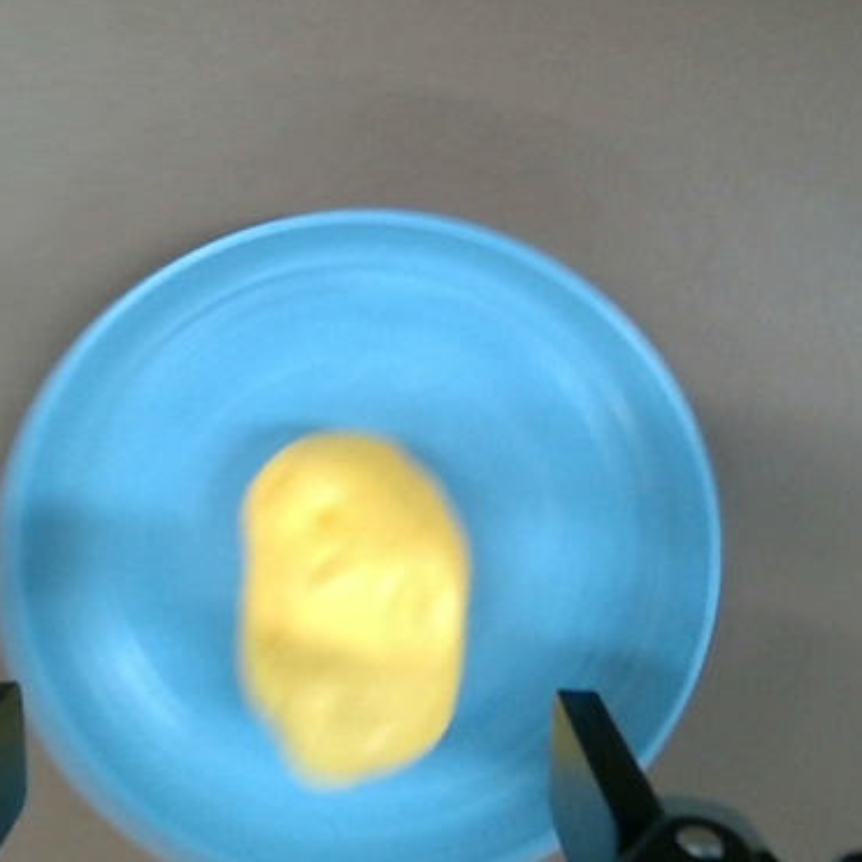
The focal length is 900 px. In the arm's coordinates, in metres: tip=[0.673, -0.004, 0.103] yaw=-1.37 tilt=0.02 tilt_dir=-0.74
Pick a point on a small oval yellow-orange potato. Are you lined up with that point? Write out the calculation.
Small oval yellow-orange potato: at (356, 542)
Spot straight below the gripper: (305, 597)
Gap right in the image ≈ 0.013 m
Gap up in the image ≈ 0.013 m
Image right, in the arm's axes = (cos(yaw), sin(yaw)) = (cos(-1.37), sin(-1.37)) = (0.199, -0.980)
Image up, in the arm's axes = (-sin(yaw), cos(yaw)) = (0.980, 0.199)
Move = gap right × image right + gap up × image up = 0.013 × (0.199, -0.980) + 0.013 × (0.980, 0.199) = (0.015, -0.010) m
New position = tip + move = (0.673, -0.004) + (0.015, -0.010) = (0.688, -0.014) m
Length of the move = √(0.015² + (-0.010)²) = 0.018 m
Lined up (within 0.02 m)? 0.018 < 0.02, so yes
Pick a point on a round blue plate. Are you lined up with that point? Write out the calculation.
Round blue plate: at (433, 333)
Spot straight below the gripper: (305, 597)
Gap right in the image ≈ 0.036 m
Gap up in the image ≈ 0.063 m
Image right, in the arm's axes = (cos(yaw), sin(yaw)) = (cos(-1.37), sin(-1.37)) = (0.199, -0.980)
Image up, in the arm's axes = (-sin(yaw), cos(yaw)) = (0.980, 0.199)
Move = gap right × image right + gap up × image up = 0.036 × (0.199, -0.980) + 0.063 × (0.980, 0.199) = (0.069, -0.023) m
New position = tip + move = (0.673, -0.004) + (0.069, -0.023) = (0.742, -0.027) m
Length of the move = √(0.069² + (-0.023)²) = 0.073 m
Lined up (within 0.02 m)? 0.073 ≥ 0.02, so no
